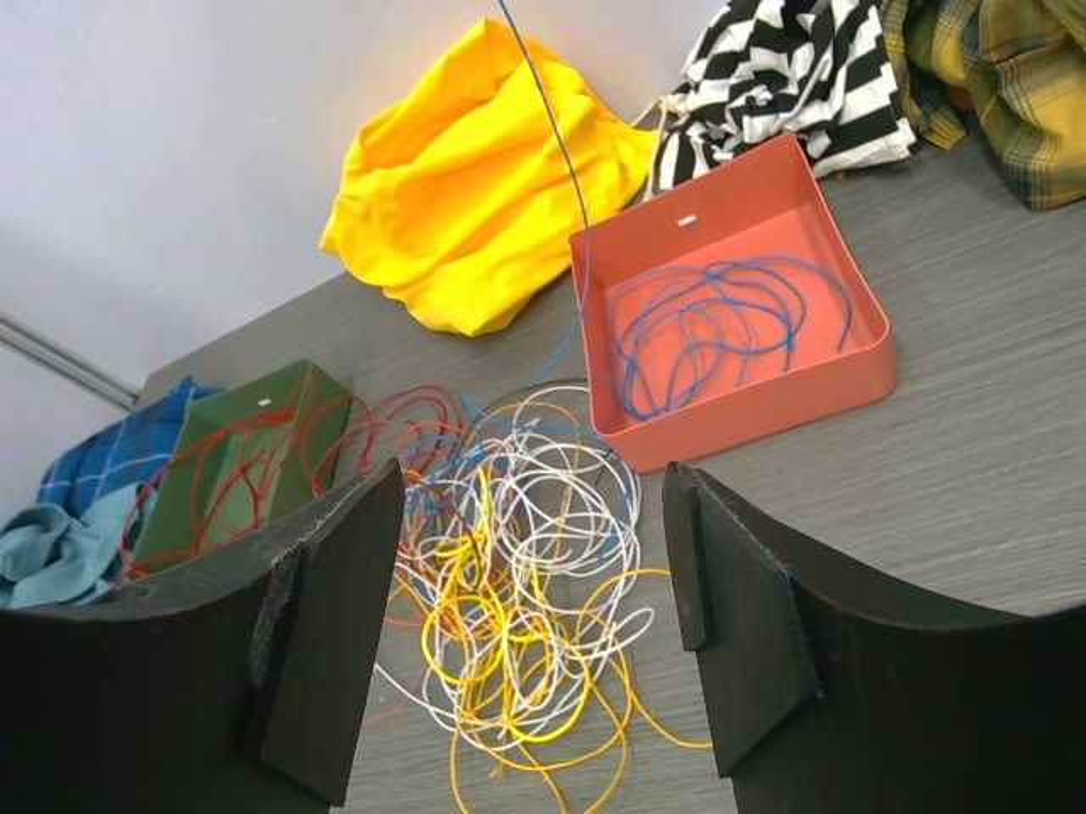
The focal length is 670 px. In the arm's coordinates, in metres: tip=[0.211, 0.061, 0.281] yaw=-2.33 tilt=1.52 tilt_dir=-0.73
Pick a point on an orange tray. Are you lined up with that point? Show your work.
Orange tray: at (759, 204)
Where the gripper would land if lowered vertically: (806, 716)
Gap right in the image ≈ 0.049 m, ignoring height (the point only appears left of the landing spot because of the viewpoint)
Gap up in the image ≈ 0.359 m
Image right, in the arm's axes = (cos(yaw), sin(yaw)) = (cos(-2.33), sin(-2.33)) = (-0.688, -0.725)
Image up, in the arm's axes = (-sin(yaw), cos(yaw)) = (0.725, -0.688)
Move = gap right × image right + gap up × image up = 0.049 × (-0.688, -0.725) + 0.359 × (0.725, -0.688) = (0.227, -0.283) m
Goal = tip + move = (0.211, 0.061) + (0.227, -0.283) = (0.438, -0.222) m
Distance to move = √(0.227² + (-0.283)²) = 0.363 m
Lined up (within 0.02 m)? 0.363 ≥ 0.02, so no
